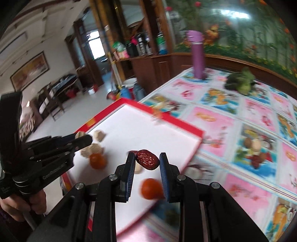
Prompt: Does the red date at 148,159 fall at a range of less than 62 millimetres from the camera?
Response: no

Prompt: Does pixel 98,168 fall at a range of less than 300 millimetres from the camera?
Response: yes

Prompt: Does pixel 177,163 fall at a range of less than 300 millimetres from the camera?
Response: yes

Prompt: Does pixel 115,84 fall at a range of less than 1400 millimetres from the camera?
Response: no

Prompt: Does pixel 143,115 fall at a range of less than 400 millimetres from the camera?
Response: yes

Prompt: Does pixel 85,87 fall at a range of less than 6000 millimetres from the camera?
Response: yes

